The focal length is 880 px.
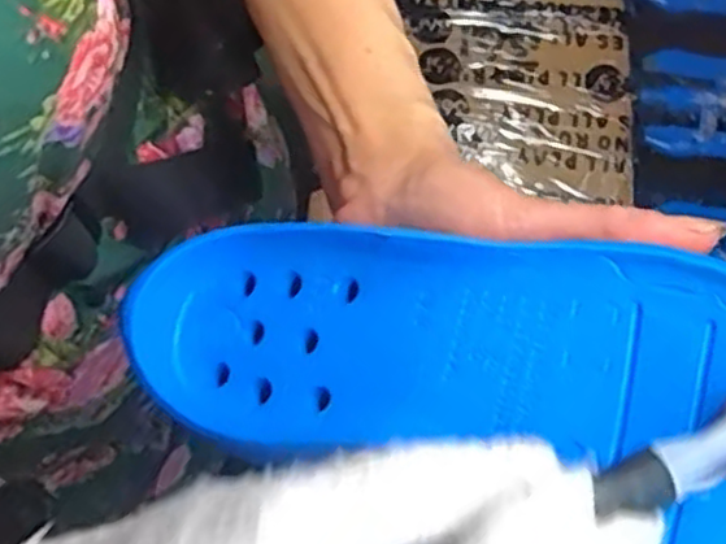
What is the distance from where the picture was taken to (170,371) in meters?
0.295

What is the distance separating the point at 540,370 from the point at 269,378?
0.290 ft

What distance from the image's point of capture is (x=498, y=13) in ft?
2.256

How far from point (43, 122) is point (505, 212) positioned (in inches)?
5.39

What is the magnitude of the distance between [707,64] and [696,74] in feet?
0.042

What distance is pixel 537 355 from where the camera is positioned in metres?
0.259

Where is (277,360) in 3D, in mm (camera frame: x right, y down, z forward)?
(-26, 27, 293)

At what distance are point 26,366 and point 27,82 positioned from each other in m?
0.172

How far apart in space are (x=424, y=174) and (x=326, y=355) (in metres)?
0.068

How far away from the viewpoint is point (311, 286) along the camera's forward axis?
296 millimetres

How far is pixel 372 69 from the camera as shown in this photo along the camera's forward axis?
1.066ft

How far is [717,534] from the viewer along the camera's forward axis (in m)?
0.222

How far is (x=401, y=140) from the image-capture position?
310mm

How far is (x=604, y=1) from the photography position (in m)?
0.688

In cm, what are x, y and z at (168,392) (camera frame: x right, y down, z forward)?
(-5.9, 3.7, 29.0)

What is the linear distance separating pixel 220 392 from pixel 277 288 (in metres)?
0.038

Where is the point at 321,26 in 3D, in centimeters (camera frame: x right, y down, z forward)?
(-1.5, -9.4, 33.4)

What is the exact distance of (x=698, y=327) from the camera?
9.41 inches
